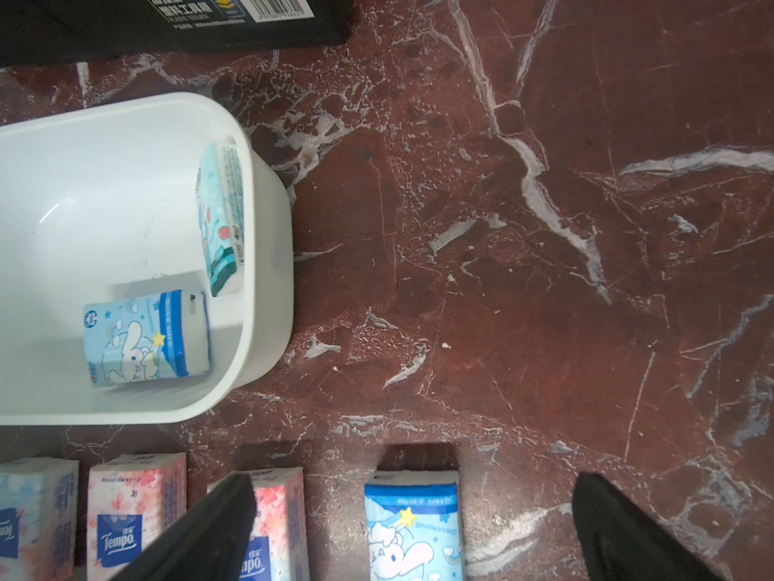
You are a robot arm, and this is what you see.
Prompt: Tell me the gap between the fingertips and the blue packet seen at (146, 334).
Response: About 8.2 inches

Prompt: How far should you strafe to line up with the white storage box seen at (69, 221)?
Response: 10.7 inches left

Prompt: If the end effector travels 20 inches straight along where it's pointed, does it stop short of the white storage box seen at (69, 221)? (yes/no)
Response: No

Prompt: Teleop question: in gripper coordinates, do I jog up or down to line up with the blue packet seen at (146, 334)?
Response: Down

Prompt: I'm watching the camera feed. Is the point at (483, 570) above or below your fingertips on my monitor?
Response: Below

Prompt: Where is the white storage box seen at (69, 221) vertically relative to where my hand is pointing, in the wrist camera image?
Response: 0.7 inches up

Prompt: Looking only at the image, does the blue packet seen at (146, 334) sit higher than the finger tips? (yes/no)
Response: Yes

